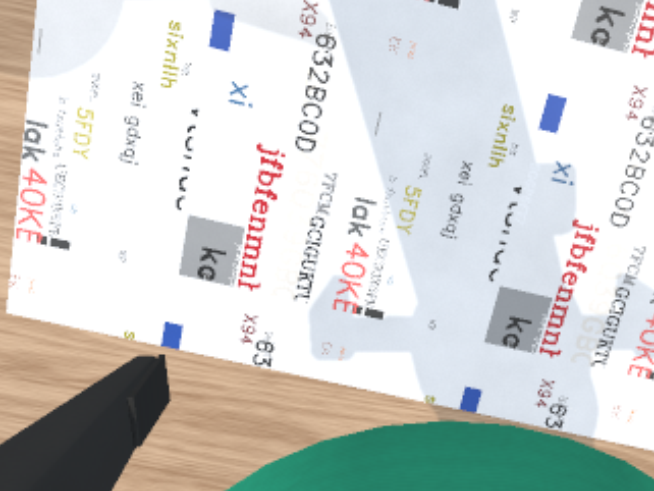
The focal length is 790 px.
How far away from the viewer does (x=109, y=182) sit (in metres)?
0.329

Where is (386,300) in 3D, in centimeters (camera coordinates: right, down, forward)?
(2.5, 2.3, 32.9)

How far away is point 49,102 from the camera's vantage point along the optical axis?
1.057ft

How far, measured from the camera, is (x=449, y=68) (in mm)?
297

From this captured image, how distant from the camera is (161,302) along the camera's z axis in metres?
0.342

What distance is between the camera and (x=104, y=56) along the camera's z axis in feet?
1.029

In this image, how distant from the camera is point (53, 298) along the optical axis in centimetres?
34.8

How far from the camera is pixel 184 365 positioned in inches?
13.80

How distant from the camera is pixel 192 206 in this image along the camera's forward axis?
328 millimetres

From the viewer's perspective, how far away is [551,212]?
308 mm
